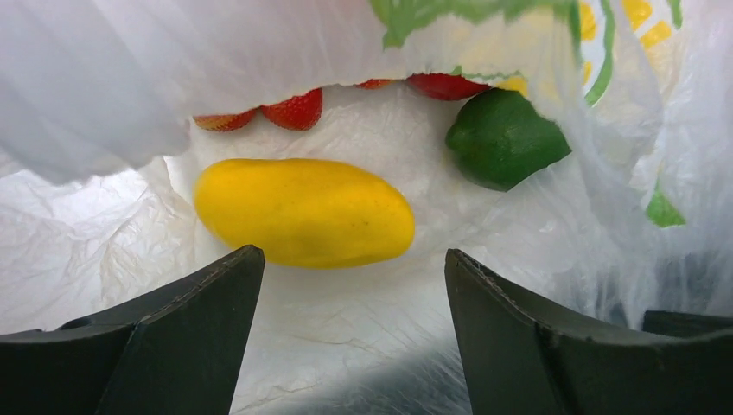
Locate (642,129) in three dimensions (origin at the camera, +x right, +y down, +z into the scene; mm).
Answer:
(222, -66, 295)

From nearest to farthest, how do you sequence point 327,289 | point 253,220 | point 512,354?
1. point 512,354
2. point 253,220
3. point 327,289

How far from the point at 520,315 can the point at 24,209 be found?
25.5 centimetres

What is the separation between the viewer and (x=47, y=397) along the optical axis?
0.054m

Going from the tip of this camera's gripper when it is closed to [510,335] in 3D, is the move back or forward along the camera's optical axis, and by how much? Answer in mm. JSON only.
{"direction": "back", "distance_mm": 68}

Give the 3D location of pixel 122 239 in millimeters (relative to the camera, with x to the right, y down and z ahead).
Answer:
(-141, 16, 216)

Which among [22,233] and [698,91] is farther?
[698,91]

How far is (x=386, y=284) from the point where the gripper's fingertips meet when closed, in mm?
113

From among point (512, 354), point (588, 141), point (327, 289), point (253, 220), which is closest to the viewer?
point (512, 354)

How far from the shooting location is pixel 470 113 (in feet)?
0.779

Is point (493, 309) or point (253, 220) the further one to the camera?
point (253, 220)

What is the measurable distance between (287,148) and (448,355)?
7.23 inches

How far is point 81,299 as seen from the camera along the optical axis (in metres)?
0.212

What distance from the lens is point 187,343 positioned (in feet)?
0.291

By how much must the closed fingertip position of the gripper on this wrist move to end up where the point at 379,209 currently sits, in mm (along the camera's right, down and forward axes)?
(13, -18, 48)

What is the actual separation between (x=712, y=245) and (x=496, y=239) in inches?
8.31

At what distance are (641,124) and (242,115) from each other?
11.90 inches

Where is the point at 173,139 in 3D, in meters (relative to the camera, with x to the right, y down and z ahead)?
(-0.110, -0.042, 0.214)

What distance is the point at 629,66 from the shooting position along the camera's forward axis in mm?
287

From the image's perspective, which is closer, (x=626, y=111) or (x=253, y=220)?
(x=253, y=220)

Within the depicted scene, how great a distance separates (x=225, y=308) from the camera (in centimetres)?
11.1

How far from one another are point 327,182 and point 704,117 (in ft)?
1.112

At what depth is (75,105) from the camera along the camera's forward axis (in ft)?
0.638

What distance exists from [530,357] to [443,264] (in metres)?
0.195

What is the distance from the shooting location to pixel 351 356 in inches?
9.89

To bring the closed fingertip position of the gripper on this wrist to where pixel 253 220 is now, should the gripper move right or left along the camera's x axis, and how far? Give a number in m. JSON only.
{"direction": "left", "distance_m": 0.052}

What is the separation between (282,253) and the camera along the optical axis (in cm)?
20.3
